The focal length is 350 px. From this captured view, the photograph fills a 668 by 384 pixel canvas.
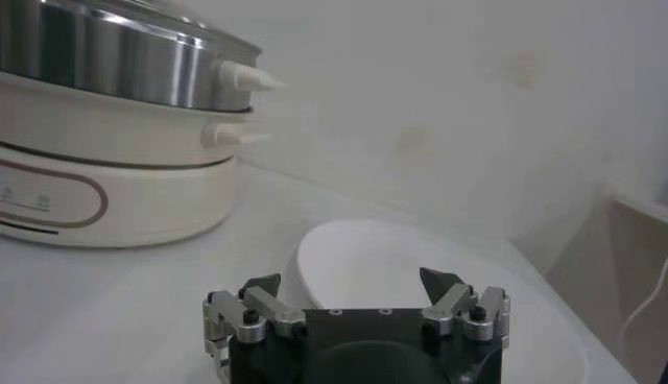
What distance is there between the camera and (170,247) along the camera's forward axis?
370mm

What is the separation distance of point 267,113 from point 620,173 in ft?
2.254

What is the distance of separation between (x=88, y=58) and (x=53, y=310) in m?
0.191

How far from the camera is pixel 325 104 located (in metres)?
0.676

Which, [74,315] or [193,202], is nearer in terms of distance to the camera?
[74,315]

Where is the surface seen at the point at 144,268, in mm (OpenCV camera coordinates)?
(-183, 67, 326)

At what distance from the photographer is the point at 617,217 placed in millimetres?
658

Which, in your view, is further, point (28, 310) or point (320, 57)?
point (320, 57)

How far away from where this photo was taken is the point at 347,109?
2.208 ft

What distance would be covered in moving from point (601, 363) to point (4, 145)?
60.8 centimetres

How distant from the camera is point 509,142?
649 mm

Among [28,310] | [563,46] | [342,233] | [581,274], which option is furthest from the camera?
[581,274]

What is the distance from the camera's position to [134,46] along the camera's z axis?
269 mm

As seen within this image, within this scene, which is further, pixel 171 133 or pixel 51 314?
pixel 171 133

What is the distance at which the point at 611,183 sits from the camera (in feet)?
2.119

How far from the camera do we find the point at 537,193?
0.669 meters

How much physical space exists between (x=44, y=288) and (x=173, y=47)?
0.728 feet

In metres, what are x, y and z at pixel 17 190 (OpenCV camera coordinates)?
(-0.267, -0.007, 0.285)

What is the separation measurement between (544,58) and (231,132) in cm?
56.9

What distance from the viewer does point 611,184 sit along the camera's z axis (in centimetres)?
64.6

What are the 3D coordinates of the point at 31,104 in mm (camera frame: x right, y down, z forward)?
(-235, -72, 262)

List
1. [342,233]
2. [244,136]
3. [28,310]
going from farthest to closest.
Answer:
[342,233]
[244,136]
[28,310]

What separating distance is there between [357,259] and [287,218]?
13.8 centimetres
